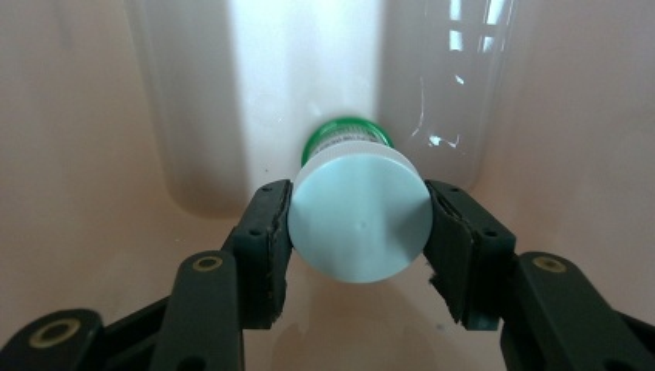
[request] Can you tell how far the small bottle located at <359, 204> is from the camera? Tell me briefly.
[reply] Roughly 8.7cm from the viewpoint.
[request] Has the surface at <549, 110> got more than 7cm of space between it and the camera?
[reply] Yes.
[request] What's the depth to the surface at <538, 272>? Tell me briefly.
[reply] Roughly 6.3cm from the viewpoint.
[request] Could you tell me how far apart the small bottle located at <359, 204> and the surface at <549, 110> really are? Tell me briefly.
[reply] Looks like 11.4cm.
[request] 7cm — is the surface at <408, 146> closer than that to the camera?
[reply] No.
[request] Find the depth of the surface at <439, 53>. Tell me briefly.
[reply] Looks like 13.3cm.
